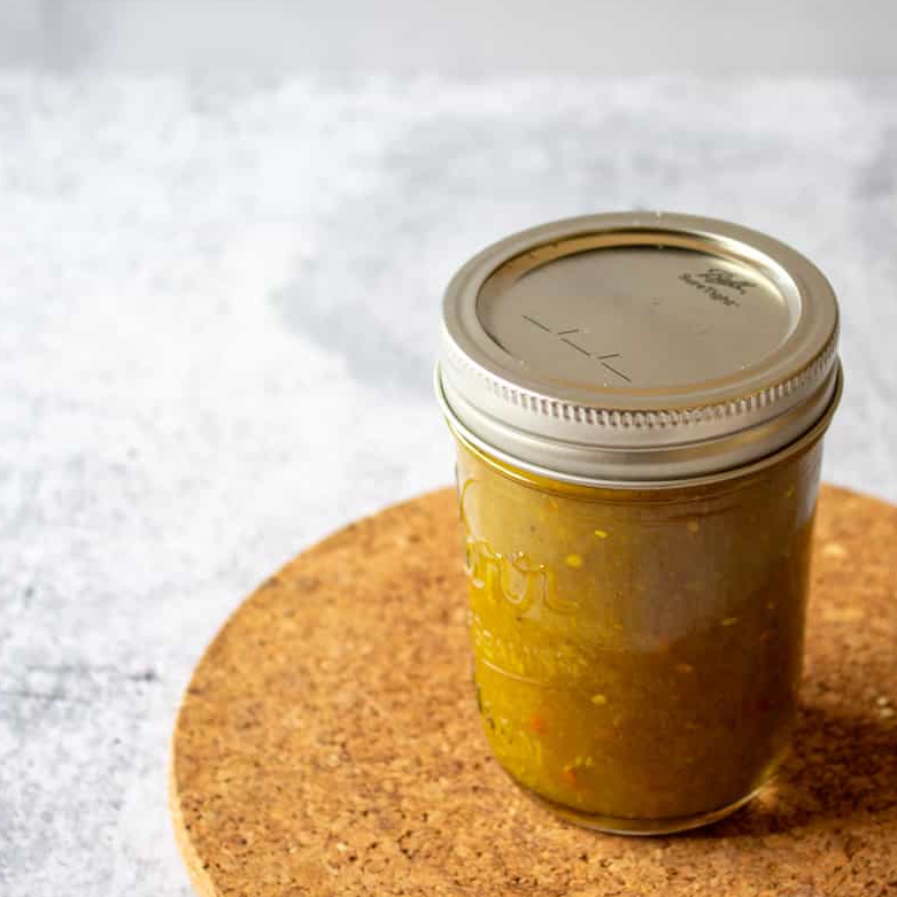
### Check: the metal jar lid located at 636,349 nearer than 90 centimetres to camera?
yes

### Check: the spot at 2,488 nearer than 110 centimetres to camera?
yes

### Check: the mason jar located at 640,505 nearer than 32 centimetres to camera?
no

